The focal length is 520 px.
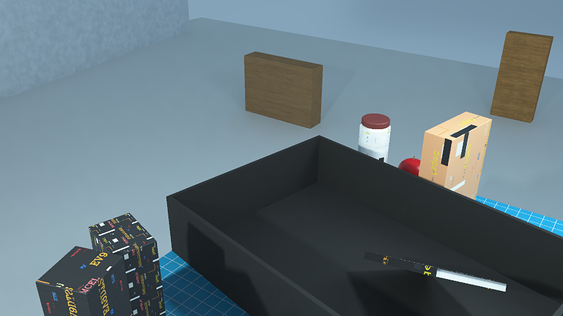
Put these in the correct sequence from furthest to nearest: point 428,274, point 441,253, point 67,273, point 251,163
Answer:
point 251,163
point 441,253
point 428,274
point 67,273

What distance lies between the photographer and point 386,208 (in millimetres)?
1076

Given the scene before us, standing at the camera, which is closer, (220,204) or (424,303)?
(424,303)

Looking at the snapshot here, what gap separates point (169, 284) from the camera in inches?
35.16

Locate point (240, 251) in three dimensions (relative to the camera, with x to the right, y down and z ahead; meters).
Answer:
(-0.063, 0.144, 0.789)

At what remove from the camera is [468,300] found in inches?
33.83

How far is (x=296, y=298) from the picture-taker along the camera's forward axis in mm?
715

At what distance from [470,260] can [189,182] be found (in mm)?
2170

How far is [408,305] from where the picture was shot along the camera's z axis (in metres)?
0.848

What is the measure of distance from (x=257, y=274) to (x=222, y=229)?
0.278 meters

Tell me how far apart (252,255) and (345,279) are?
0.701ft

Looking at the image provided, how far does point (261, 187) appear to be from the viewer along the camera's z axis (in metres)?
1.082

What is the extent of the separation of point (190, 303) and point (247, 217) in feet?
0.864

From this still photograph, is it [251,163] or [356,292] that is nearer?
[356,292]

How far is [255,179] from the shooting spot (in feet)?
3.479

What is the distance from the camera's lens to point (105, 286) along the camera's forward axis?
0.613 metres

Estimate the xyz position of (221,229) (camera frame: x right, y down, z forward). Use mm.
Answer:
(-121, 144, 1038)
